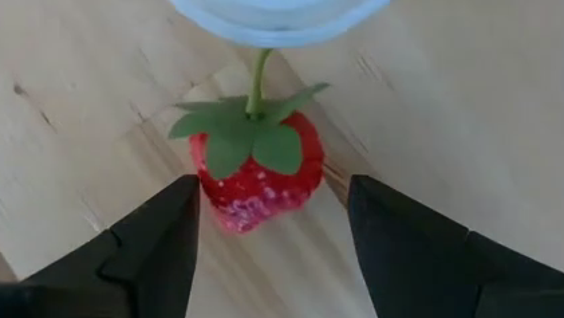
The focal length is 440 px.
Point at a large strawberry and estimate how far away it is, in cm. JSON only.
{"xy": [256, 145], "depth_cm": 11.0}
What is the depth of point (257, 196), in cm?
10.8
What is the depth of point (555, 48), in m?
0.125
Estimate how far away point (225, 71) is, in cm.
12.6
